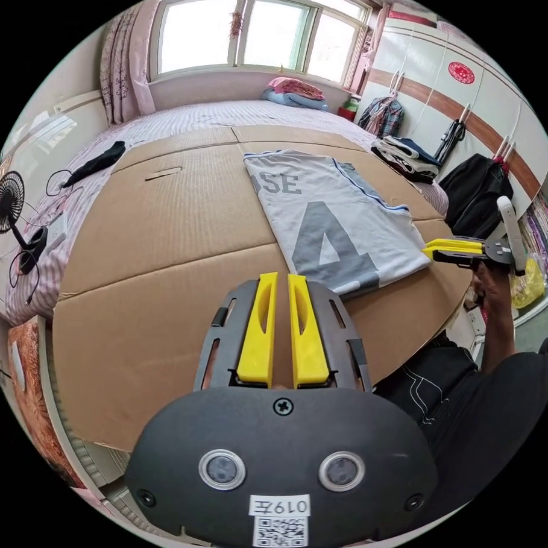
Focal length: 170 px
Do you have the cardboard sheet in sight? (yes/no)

yes

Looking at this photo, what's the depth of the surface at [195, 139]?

730 mm

